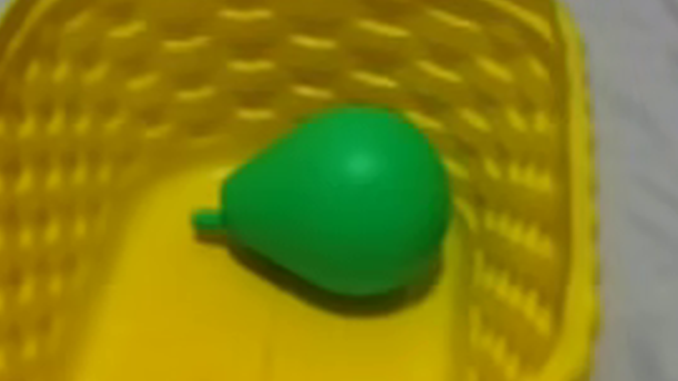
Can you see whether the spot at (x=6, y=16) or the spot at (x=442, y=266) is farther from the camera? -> The spot at (x=442, y=266)
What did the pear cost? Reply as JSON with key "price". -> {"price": "can't tell from the photo"}
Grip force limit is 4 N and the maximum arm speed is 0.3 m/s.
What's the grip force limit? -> 4 N
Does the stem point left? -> Yes, it does.
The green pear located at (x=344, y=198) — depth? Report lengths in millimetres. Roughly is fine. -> 322 millimetres
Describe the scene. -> A smooth green pear-shaped object lies on its side in a yellow basket with a woven pattern on its walls. A pale grey surface is visible outside the basket on the right.
